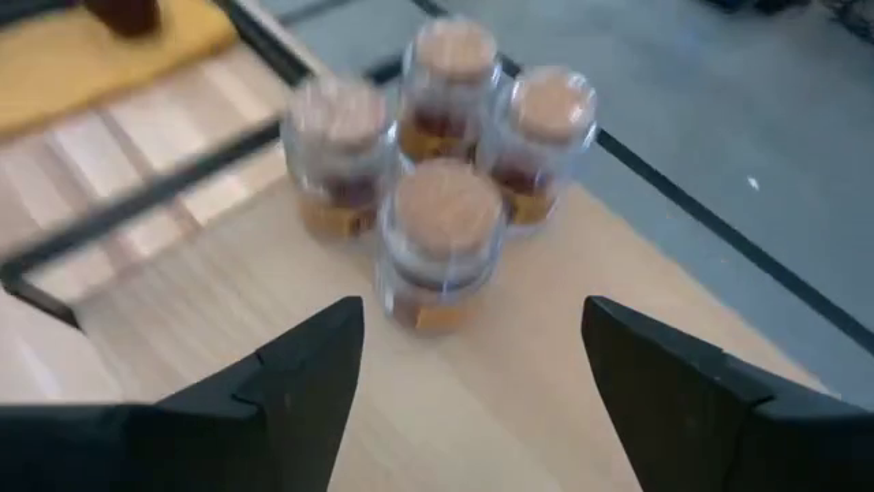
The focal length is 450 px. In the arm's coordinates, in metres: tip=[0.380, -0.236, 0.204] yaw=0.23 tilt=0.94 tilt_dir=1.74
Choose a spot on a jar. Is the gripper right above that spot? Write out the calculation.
Jar: at (441, 212)
Going straight down, the gripper lands at: (453, 386)
Error right in the picture: about -0.009 m
Error up in the picture: about 0.034 m
Picture right, in the arm's axes = (cos(yaw), sin(yaw)) = (cos(0.23), sin(0.23)) = (0.974, 0.228)
Picture up, in the arm's axes = (-sin(yaw), cos(yaw)) = (-0.228, 0.974)
Move = error right * picture right + error up * picture up = -0.009 * (0.974, 0.228) + 0.034 * (-0.228, 0.974) = (-0.017, 0.031) m
Goal = tip + move = (0.380, -0.236) + (-0.017, 0.031) = (0.363, -0.205) m
Length of the move = sqrt((-0.017)^2 + 0.031^2) = 0.035 m
Lined up (within 0.02 m)? 0.035 >= 0.02, so no
